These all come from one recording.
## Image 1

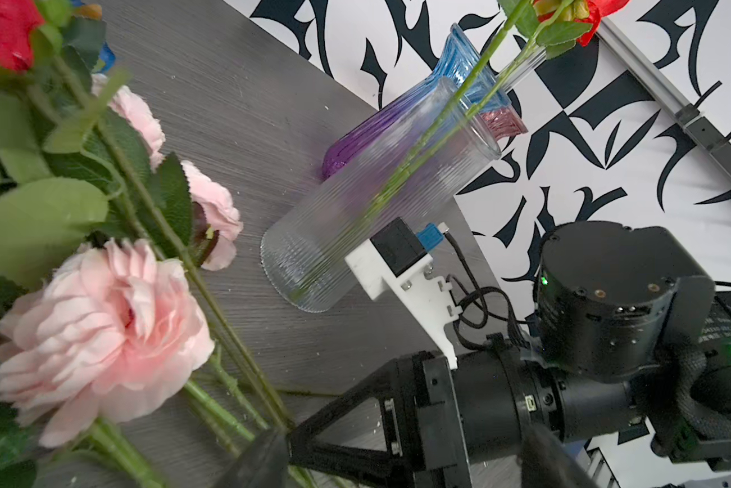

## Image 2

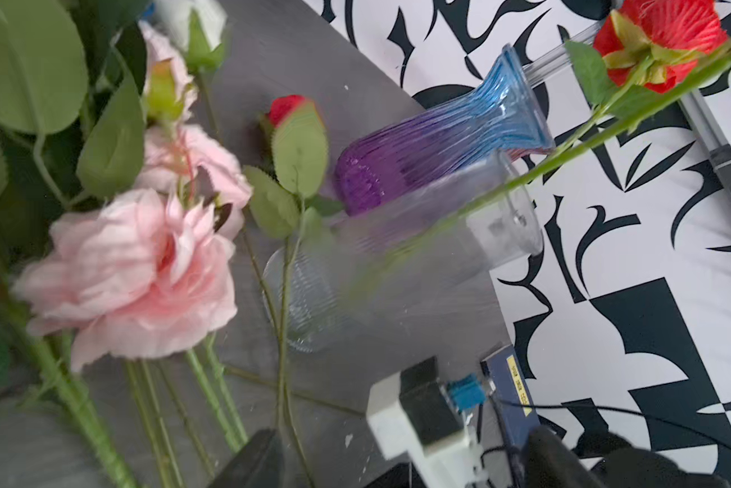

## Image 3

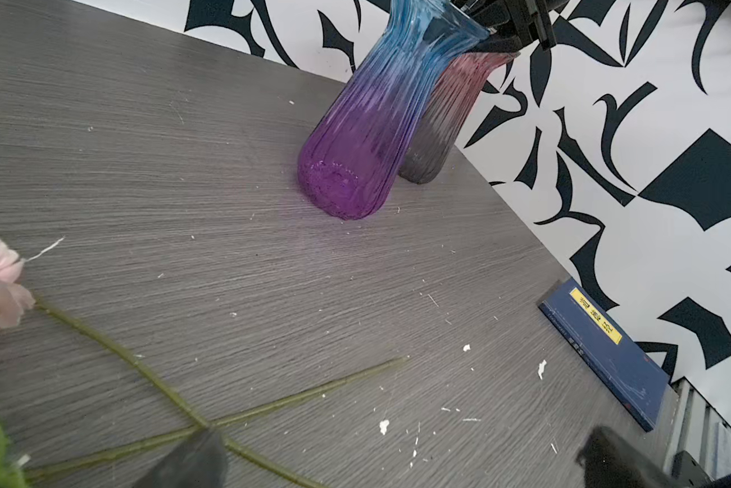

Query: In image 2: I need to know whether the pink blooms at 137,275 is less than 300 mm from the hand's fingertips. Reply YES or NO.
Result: YES
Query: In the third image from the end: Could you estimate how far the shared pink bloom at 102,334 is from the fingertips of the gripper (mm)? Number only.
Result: 105
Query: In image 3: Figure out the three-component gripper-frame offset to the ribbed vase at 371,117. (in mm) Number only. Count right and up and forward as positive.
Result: (-21, 22, 305)
